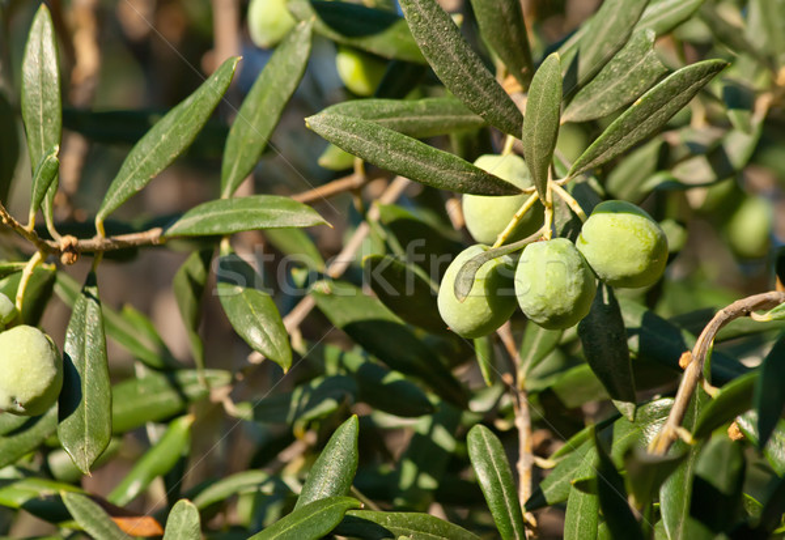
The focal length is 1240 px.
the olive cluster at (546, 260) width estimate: 50 millimeters
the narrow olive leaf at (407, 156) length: 52 millimeters
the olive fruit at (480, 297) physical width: 18 millimeters
